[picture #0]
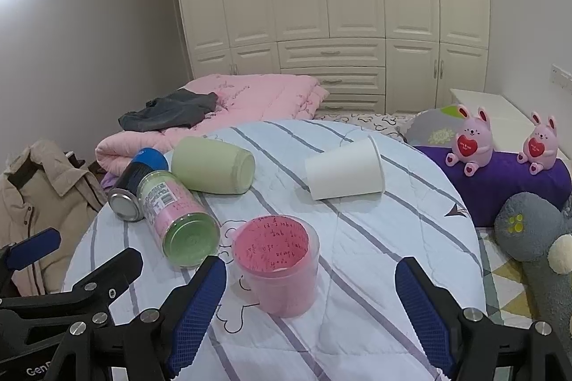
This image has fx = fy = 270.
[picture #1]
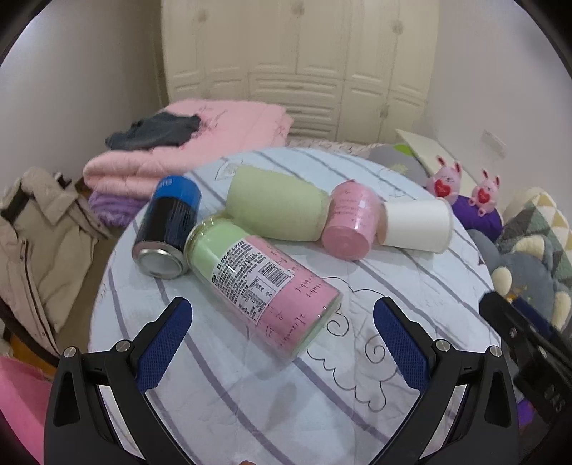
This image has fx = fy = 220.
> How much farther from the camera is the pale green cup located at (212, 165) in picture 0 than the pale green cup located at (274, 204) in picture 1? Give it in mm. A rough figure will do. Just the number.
119
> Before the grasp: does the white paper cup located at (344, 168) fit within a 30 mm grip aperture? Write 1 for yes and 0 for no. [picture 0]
0
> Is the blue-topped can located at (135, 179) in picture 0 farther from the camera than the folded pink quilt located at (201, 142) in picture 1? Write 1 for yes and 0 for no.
0
